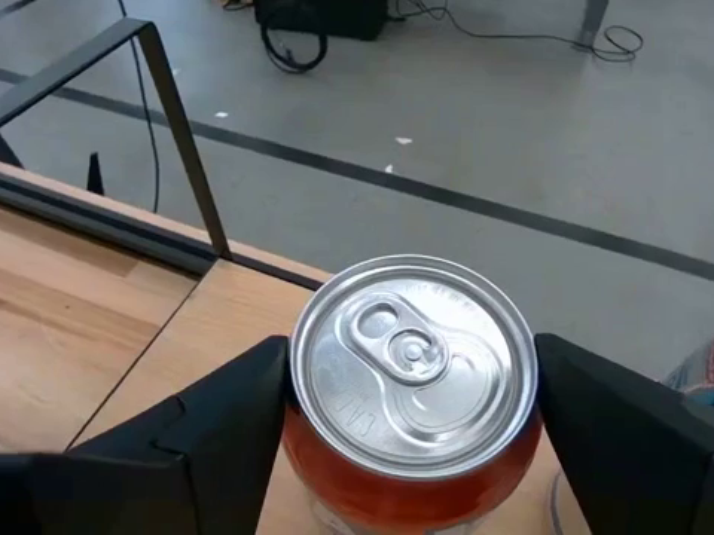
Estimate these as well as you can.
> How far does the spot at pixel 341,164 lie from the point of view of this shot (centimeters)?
Measured from the camera, the spot at pixel 341,164 is 168.0 cm away.
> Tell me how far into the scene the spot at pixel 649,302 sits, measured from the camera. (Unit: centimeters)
In camera coordinates, the spot at pixel 649,302 has a depth of 128.1 cm.
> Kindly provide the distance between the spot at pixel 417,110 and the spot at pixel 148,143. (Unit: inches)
The 3D distance between the spot at pixel 417,110 and the spot at pixel 148,143 comes to 40.2 in.
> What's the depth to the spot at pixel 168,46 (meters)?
Looking through the camera, the spot at pixel 168,46 is about 2.221 m away.
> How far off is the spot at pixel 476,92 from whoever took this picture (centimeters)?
Looking through the camera, the spot at pixel 476,92 is about 195.9 cm away.
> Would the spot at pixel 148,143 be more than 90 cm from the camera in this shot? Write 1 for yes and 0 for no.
1
